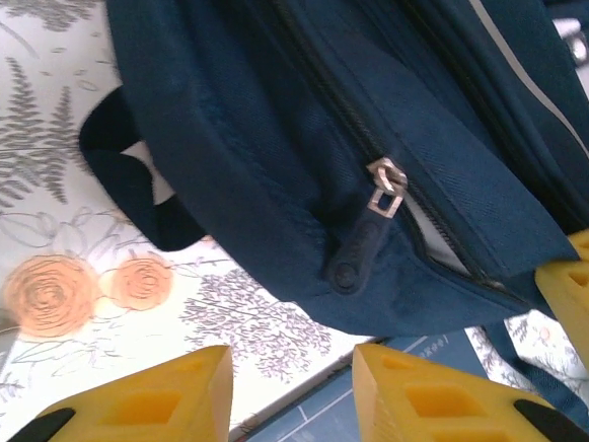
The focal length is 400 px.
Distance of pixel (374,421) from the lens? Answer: approx. 2.9 inches
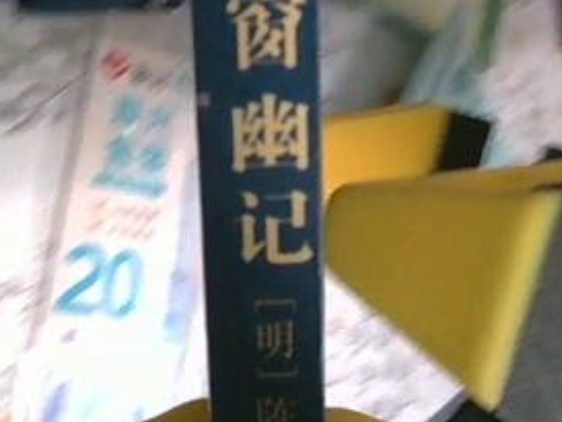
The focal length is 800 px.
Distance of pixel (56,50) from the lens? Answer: approx. 11.0 inches
